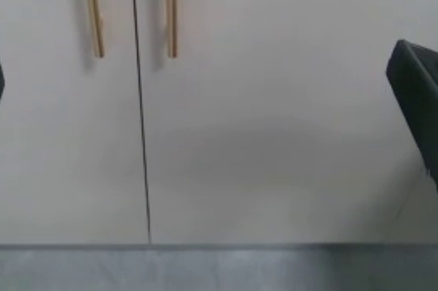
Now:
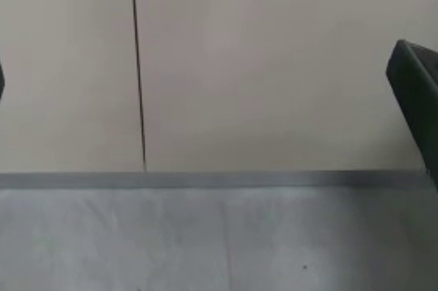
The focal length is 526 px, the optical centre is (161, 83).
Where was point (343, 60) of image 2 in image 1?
[314, 168]
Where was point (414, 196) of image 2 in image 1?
[382, 260]
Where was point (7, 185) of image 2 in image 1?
[29, 247]
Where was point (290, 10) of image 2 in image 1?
[269, 135]
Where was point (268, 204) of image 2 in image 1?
[255, 266]
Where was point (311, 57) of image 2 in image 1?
[287, 166]
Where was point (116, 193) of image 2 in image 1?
[124, 254]
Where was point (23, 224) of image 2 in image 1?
[44, 283]
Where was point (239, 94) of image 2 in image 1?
[228, 190]
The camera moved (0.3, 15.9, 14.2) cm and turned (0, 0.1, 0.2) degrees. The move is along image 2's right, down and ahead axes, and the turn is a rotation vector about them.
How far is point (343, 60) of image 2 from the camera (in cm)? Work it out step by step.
Match in image 1: (314, 168)
Lens distortion: small
Corrected for the turn = (314, 168) rotated by (0, -0.1, -0.2) degrees = (313, 167)
Parallax in y = 167 − 60 = 107 px
Pixels from centre = 167 − 83 = 84 px
Depth = (focal length × move down − pixels from centre × move ahead) / parallax = (526 × 15.9 − 84 × 14.2) / 107 = (8363.4 − 1192.8) / 107 = 7170.6 / 107 = 67.0 cm
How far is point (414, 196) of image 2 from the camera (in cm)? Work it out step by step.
Match in image 1: (382, 260)
Lens distortion: small
Corrected for the turn = (382, 260) rotated by (0, -0.1, -0.2) degrees = (382, 259)
Parallax in y = 259 − 196 = 63 px
Pixels from centre = 259 − 83 = 176 px
Depth = (focal length × move down − pixels from centre × move ahead) / parallax = (526 × 15.9 − 176 × 14.2) / 63 = (8363.4 − 2499.2) / 63 = 5864.2 / 63 = 93.1 cm
